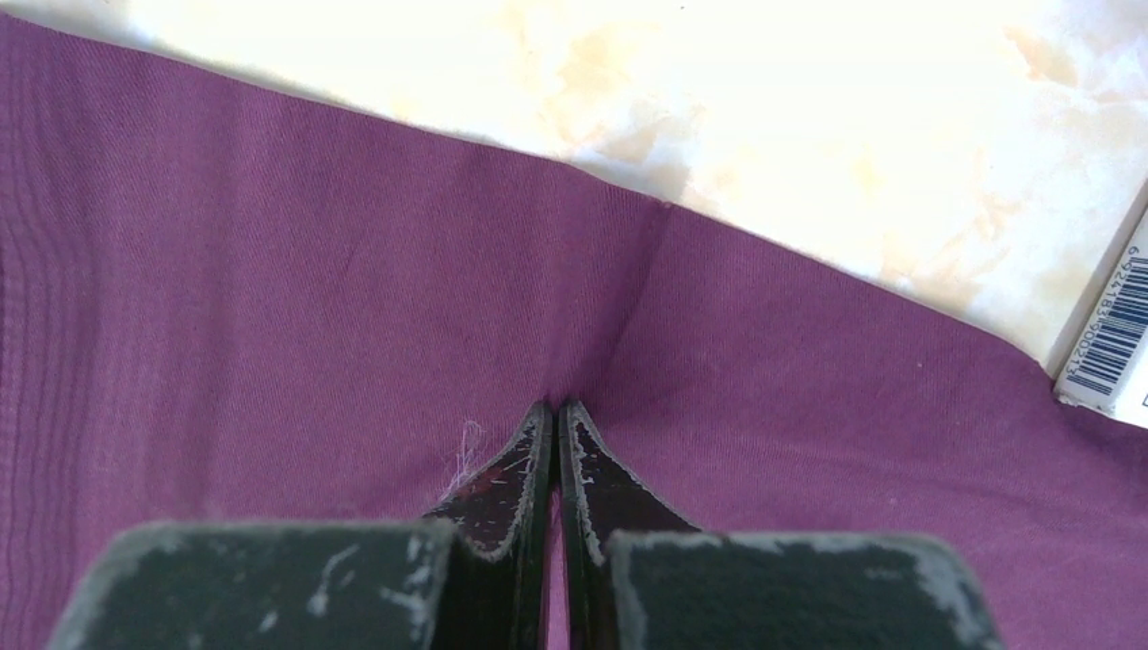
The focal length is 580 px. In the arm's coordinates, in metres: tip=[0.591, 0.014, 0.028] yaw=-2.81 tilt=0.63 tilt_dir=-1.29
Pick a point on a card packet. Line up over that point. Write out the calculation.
Card packet: at (1108, 332)
Spot straight below the gripper: (553, 414)
Error right in the picture ≈ 0.135 m
Error up in the picture ≈ 0.024 m
Picture right, in the arm's axes = (cos(yaw), sin(yaw)) = (cos(-2.81), sin(-2.81)) = (-0.946, -0.326)
Picture up, in the arm's axes = (-sin(yaw), cos(yaw)) = (0.326, -0.946)
Move = error right · picture right + error up · picture up = 0.135 · (-0.946, -0.326) + 0.024 · (0.326, -0.946) = (-0.120, -0.067) m
Goal = tip + move = (0.591, 0.014) + (-0.120, -0.067) = (0.471, -0.053) m
Distance to move = √((-0.120)² + (-0.067)²) = 0.137 m
Lined up before the move (within 0.02 m)? 0.137 ≥ 0.02, so no
